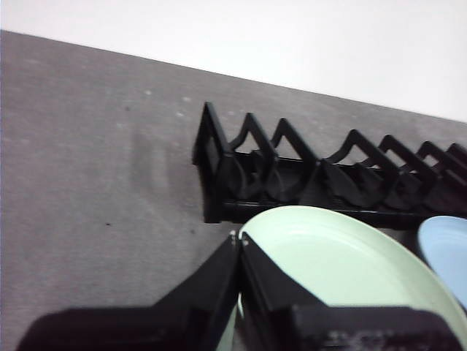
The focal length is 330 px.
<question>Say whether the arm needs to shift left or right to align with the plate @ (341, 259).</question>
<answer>Right.</answer>
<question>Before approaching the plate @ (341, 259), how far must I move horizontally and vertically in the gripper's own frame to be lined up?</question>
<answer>Right: 10.0 centimetres; down: 11.8 centimetres.</answer>
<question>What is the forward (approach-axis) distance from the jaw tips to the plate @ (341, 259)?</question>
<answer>~16.1 centimetres.</answer>
